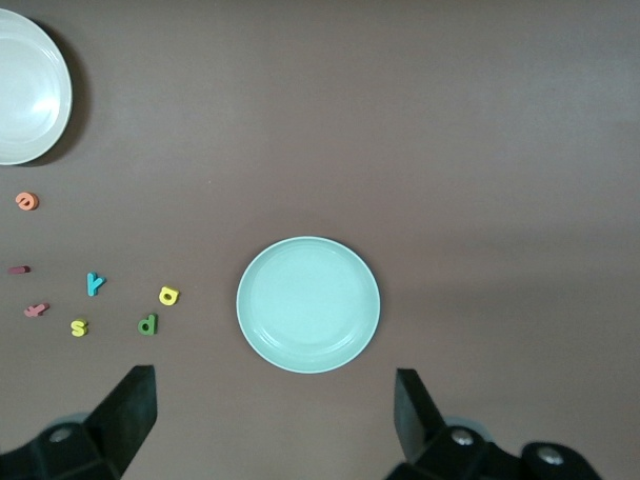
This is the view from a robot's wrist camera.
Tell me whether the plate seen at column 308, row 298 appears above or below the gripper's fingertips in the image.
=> above
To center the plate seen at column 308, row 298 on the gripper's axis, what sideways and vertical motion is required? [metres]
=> 0.019 m right; 0.087 m down
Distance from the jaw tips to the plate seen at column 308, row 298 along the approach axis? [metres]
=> 0.412 m
